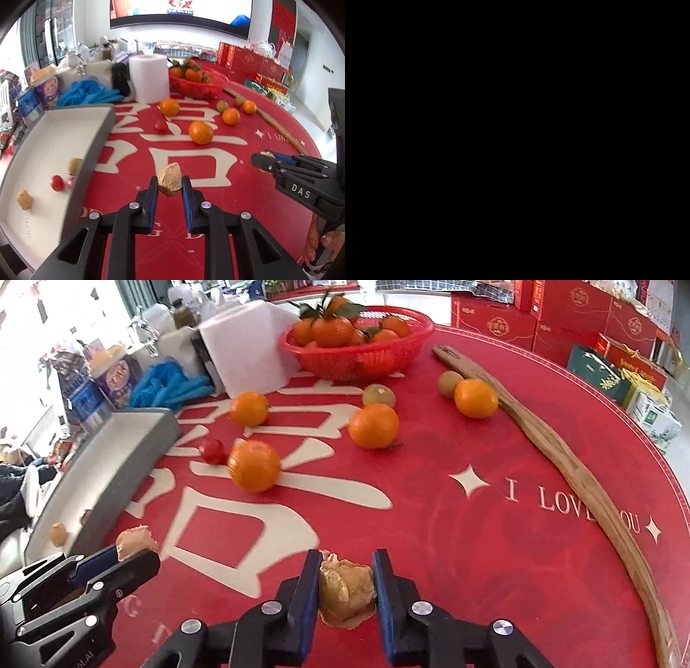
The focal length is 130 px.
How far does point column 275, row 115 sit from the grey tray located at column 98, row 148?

~460 mm

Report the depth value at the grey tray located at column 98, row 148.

171 mm, roughly.

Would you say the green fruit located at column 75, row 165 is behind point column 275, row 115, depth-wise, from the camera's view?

no

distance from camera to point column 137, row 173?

Close to 166 mm.

